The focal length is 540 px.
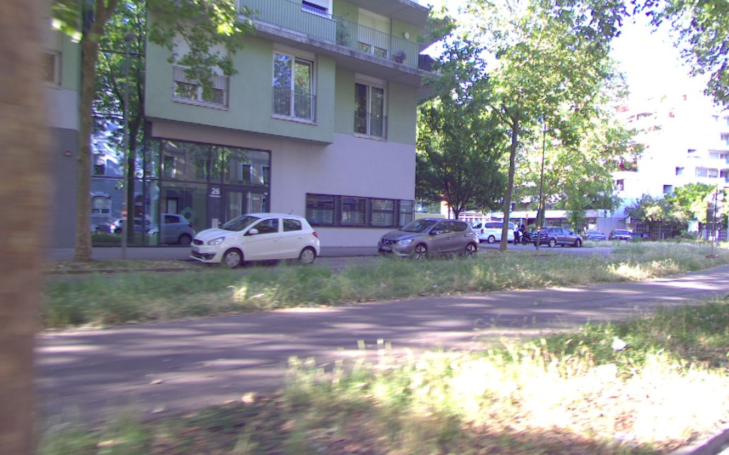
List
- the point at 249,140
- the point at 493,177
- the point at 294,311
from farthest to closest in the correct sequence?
the point at 493,177, the point at 249,140, the point at 294,311

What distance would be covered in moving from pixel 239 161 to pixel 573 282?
1635cm

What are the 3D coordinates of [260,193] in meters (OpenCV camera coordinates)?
(-4.57, -1.44, 24.29)

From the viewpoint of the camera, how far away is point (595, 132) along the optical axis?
153 feet

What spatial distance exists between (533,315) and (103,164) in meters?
50.0

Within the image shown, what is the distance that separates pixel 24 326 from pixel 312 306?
3325 mm

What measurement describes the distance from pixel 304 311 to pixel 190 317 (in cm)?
142

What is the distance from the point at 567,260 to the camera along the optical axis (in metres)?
14.6

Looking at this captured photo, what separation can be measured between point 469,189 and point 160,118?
704 inches

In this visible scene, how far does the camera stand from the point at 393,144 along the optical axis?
26.4 metres

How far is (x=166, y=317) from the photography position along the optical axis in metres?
6.36

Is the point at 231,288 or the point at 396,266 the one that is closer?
the point at 231,288

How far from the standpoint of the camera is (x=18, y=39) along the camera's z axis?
1671 mm

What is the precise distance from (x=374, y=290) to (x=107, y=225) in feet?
156

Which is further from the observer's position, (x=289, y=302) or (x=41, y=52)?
(x=289, y=302)

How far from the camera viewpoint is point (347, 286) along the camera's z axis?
8415 mm

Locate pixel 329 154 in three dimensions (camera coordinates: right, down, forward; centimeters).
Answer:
(-153, -310, 2407)

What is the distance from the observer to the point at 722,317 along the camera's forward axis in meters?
7.44

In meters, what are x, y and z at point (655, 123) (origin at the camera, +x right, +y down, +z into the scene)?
(42.72, -14.66, 78.51)

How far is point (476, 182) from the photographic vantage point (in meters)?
29.0

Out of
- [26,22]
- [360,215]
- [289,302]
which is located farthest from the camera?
[360,215]

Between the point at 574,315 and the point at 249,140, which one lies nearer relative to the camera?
the point at 574,315

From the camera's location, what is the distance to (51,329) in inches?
221
